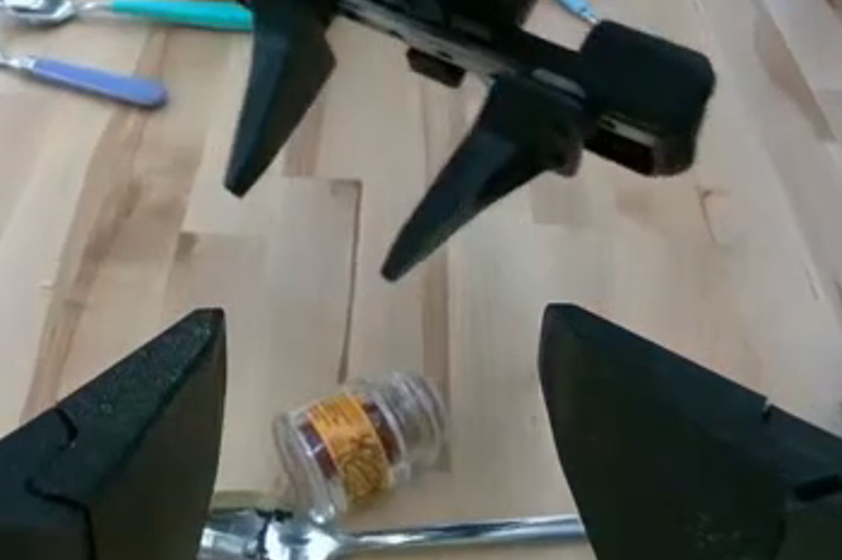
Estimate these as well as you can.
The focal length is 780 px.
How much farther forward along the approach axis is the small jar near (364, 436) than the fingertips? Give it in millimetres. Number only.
134
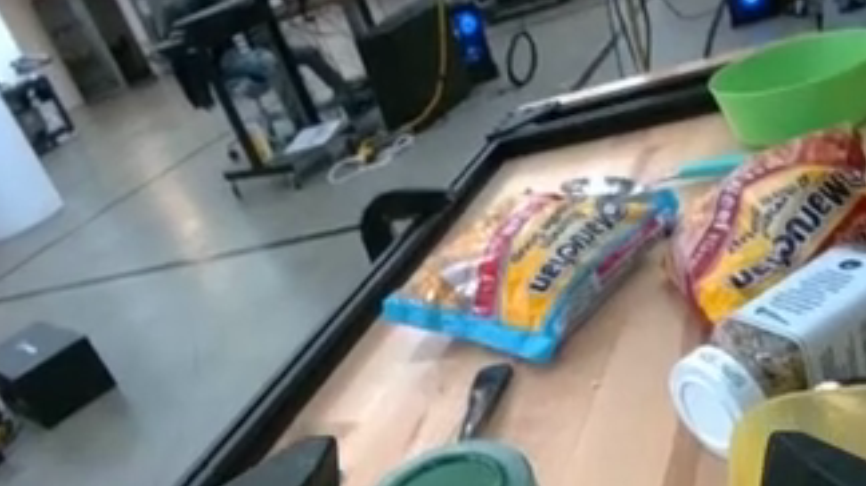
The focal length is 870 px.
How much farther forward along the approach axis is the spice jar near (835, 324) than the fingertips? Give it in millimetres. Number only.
207
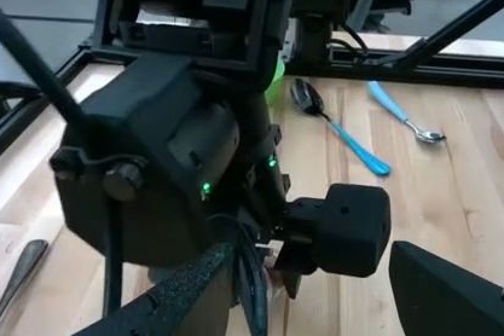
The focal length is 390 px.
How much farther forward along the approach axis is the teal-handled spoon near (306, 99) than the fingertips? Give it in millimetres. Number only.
446
